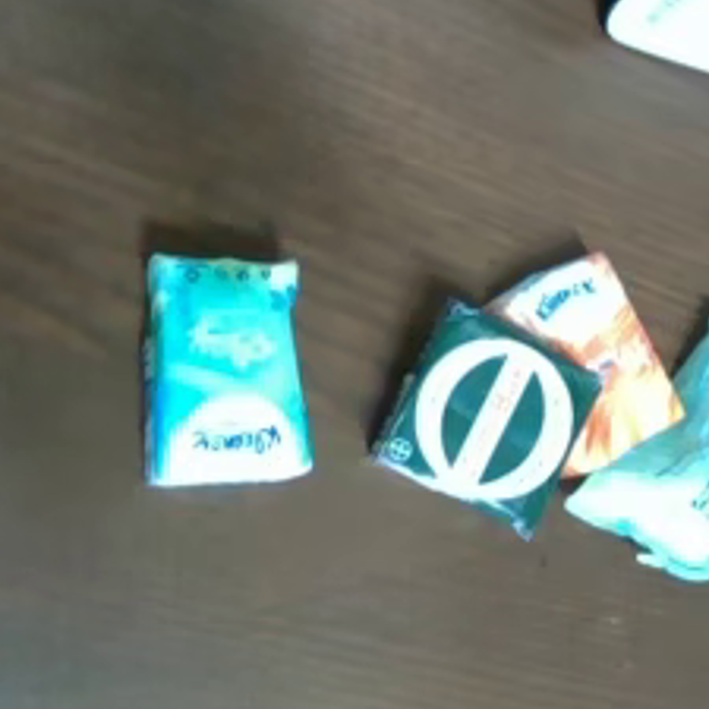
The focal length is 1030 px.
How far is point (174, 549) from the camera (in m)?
0.35
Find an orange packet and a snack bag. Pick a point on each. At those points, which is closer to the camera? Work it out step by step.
Orange packet: at (571, 307), depth: about 38.9 cm
Snack bag: at (228, 411), depth: about 33.0 cm
Compare the depths: 33.0 < 38.9
Closer to the camera: snack bag
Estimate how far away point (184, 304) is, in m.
0.33
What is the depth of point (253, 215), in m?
0.38
